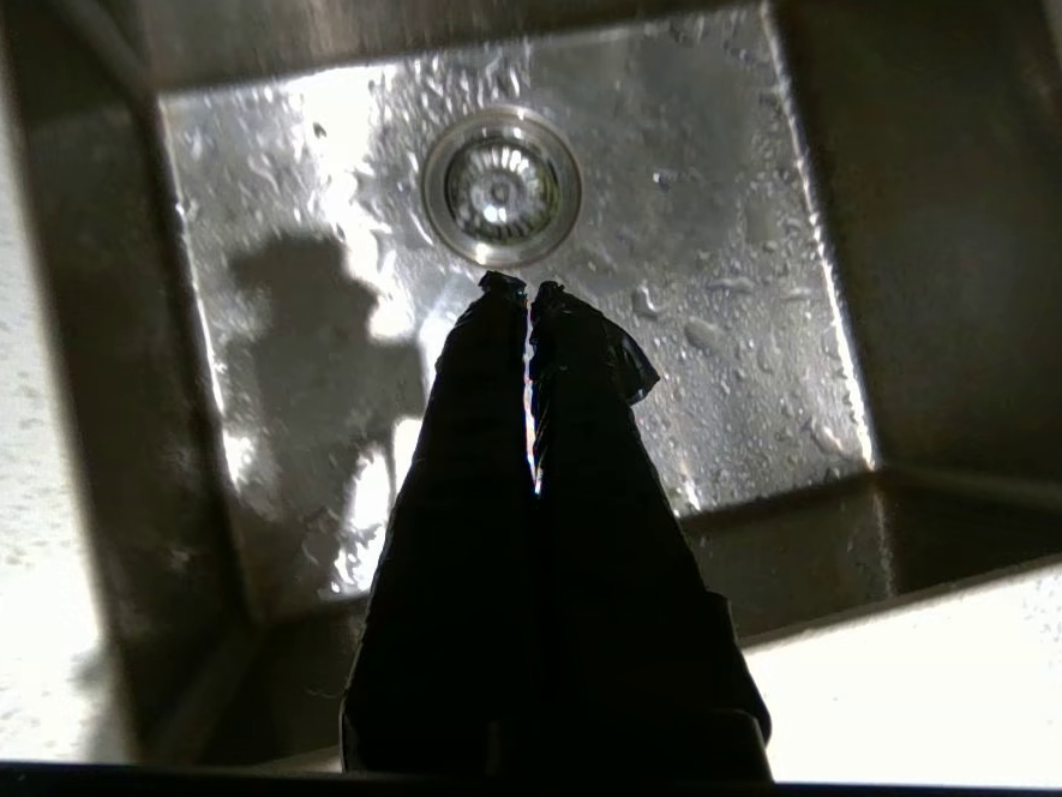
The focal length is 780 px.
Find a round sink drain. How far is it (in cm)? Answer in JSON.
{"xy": [499, 171], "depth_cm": 58.3}
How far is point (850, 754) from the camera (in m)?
0.351
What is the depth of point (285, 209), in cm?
56.0
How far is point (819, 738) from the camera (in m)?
0.349
